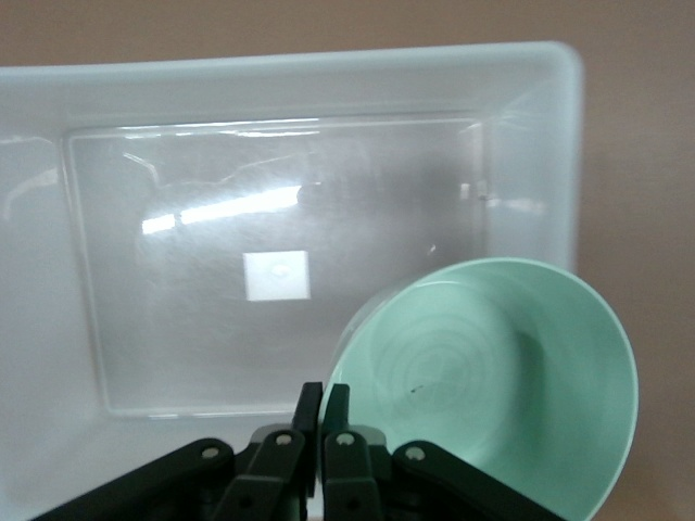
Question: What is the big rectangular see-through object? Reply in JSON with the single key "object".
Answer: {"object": "plastic bin"}

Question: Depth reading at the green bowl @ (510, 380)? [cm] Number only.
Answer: 20.7

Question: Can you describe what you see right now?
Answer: A pale green, round, empty container is at my black gripper's fingers, over the corner of an empty translucent plastic bin on a brown surface.

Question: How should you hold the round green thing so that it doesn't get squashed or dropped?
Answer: Pinch its rim gently but firmly.

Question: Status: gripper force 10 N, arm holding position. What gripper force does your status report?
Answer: The reported gripper force is 10 N.

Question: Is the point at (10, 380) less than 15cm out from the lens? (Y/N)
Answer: N

